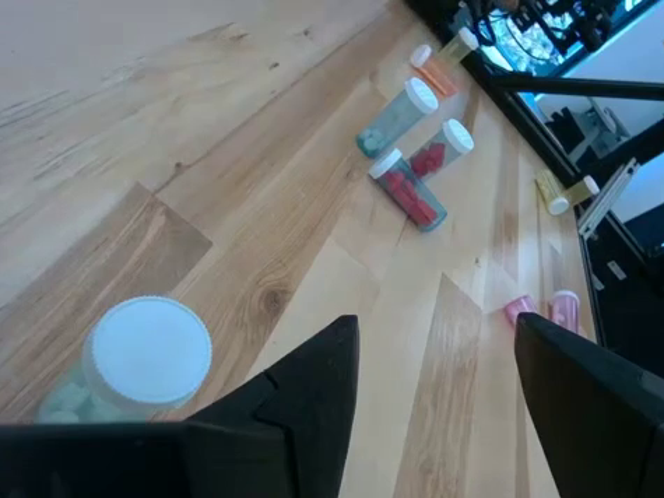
How far across, left or right, is the white-capped bottle near (136, 360) from the jaws? 0.067 m left
